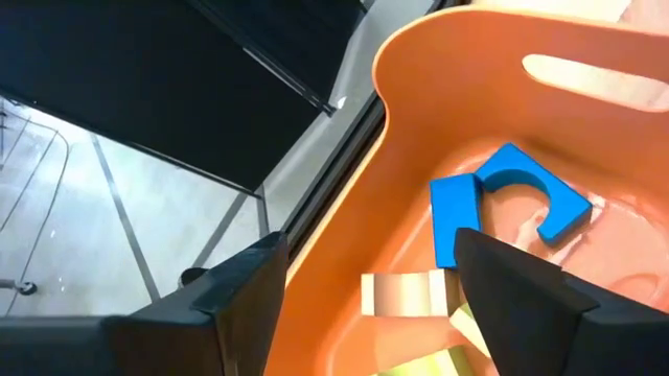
The gripper is lined up with the pale block at pixel (402, 294) once it moves 3.4 cm to the right and 8.7 cm down.
The blue bar at pixel (456, 217) is located 12.6 cm from the end effector's fingertips.
The pale block at pixel (402, 294) lies ahead of the gripper tips, along the gripper axis, by 9.3 cm.
